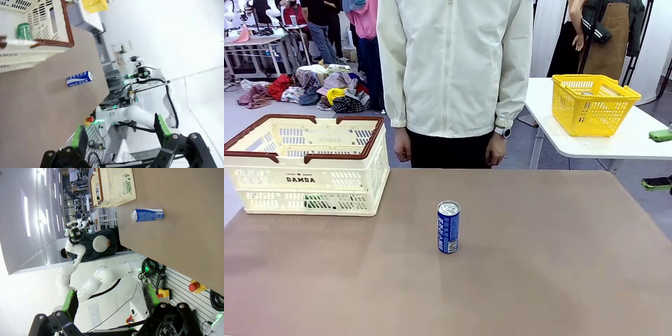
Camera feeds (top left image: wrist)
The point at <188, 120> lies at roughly 288.7 cm from the camera.
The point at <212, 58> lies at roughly 283.5 cm from the camera.
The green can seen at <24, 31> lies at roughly 33.5 cm from the camera.
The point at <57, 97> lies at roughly 52.2 cm from the camera.
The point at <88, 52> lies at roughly 94.9 cm from the camera.
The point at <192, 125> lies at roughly 262.1 cm from the camera.
